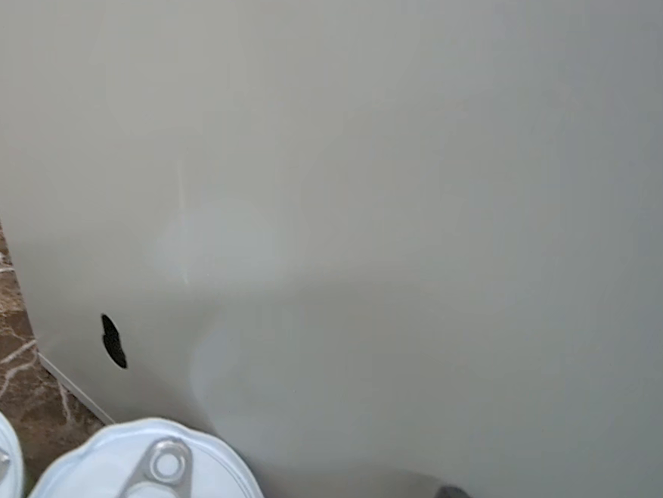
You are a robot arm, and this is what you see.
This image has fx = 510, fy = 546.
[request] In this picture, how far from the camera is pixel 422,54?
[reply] 77mm
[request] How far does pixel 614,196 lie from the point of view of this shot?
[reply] 75mm
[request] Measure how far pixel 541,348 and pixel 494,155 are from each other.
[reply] 30mm
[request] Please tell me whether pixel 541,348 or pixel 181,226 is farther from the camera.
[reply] Pixel 181,226
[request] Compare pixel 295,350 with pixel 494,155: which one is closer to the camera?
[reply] Pixel 494,155
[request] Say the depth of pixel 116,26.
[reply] 101mm
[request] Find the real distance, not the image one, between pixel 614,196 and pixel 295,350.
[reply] 68mm
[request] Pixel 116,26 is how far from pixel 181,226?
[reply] 46mm
